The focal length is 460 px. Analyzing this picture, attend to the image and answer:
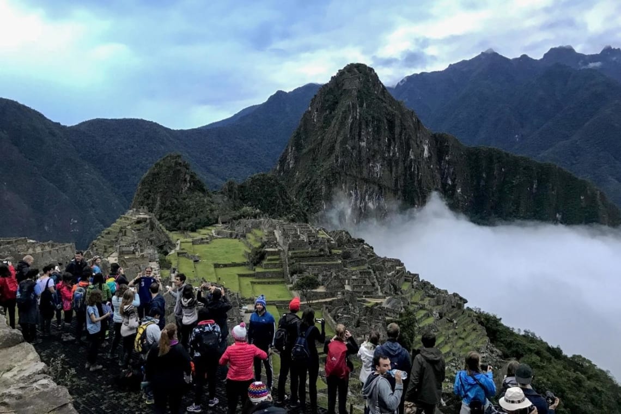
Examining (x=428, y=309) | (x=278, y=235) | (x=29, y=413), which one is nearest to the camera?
(x=29, y=413)

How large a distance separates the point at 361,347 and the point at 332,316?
17717mm

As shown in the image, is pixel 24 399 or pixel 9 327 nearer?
pixel 24 399

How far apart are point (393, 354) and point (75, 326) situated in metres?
7.58

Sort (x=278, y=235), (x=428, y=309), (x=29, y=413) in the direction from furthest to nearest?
(x=278, y=235)
(x=428, y=309)
(x=29, y=413)

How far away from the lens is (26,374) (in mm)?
5070

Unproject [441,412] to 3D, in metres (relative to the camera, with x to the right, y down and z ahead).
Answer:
(2.36, 3.69, 8.22)

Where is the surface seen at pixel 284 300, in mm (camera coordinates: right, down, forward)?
(-1424, 5037, 24625)

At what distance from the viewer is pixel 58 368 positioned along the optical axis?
7715 mm

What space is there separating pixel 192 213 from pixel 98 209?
21.1 meters

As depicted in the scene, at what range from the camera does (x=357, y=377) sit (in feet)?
55.2

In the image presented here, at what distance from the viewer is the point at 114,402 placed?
7.10 m

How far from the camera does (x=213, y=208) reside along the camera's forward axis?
6388 centimetres

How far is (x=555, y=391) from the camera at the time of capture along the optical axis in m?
26.5

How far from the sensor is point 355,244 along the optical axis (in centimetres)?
5053

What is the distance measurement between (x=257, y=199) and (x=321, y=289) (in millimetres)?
53135

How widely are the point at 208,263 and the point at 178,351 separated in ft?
83.3

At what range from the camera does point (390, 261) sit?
141 feet

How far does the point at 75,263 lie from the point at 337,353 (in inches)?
277

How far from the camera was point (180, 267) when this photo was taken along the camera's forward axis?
1085 inches

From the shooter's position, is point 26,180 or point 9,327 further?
point 26,180

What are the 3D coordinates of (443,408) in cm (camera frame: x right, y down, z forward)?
(248, 375, 851)

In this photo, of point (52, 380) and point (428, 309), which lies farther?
point (428, 309)
